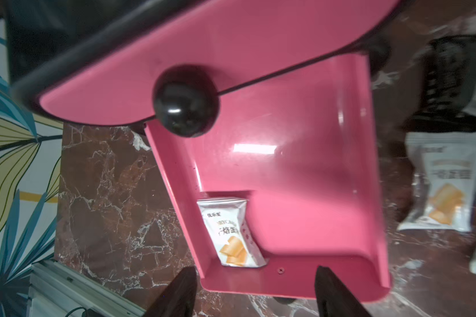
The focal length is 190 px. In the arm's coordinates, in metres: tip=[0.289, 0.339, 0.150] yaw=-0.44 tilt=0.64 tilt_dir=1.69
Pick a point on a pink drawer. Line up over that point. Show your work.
Pink drawer: at (297, 175)
Where the gripper would land: (293, 229)
Error right in the image: about 0.007 m
Error up in the image: about 0.049 m
Image right, in the arm's axes = (cos(yaw), sin(yaw)) = (cos(-0.44), sin(-0.44)) = (0.905, -0.426)
Image up, in the arm's axes = (-sin(yaw), cos(yaw)) = (0.426, 0.905)
Move = error right * image right + error up * image up = 0.007 * (0.905, -0.426) + 0.049 * (0.426, 0.905) = (0.027, 0.041) m
New position = tip + move = (0.289, 0.339) + (0.027, 0.041) = (0.316, 0.380) m
Distance to move = sqrt(0.027^2 + 0.041^2) = 0.049 m
Lined up already (within 0.02 m)? 0.049 >= 0.02, so no
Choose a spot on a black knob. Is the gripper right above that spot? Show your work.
Black knob: at (185, 99)
Where the gripper would land: (293, 229)
Error right in the image: about -0.021 m
Error up in the image: about 0.076 m
Image right, in the arm's axes = (cos(yaw), sin(yaw)) = (cos(-0.44), sin(-0.44)) = (0.905, -0.426)
Image up, in the arm's axes = (-sin(yaw), cos(yaw)) = (0.426, 0.905)
Move = error right * image right + error up * image up = -0.021 * (0.905, -0.426) + 0.076 * (0.426, 0.905) = (0.013, 0.078) m
New position = tip + move = (0.289, 0.339) + (0.013, 0.078) = (0.302, 0.417) m
Distance to move = sqrt(0.013^2 + 0.078^2) = 0.079 m
Lined up (within 0.02 m)? 0.079 >= 0.02, so no
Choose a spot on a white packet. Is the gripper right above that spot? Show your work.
White packet: at (232, 232)
Where the gripper would land: (293, 229)
Error right in the image: about -0.056 m
Error up in the image: about -0.003 m
Image right, in the arm's axes = (cos(yaw), sin(yaw)) = (cos(-0.44), sin(-0.44)) = (0.905, -0.426)
Image up, in the arm's axes = (-sin(yaw), cos(yaw)) = (0.426, 0.905)
Move = error right * image right + error up * image up = -0.056 * (0.905, -0.426) + (-0.003) * (0.426, 0.905) = (-0.052, 0.021) m
New position = tip + move = (0.289, 0.339) + (-0.052, 0.021) = (0.237, 0.360) m
Distance to move = sqrt((-0.052)^2 + 0.021^2) = 0.056 m
Lined up (within 0.02 m)? 0.056 >= 0.02, so no
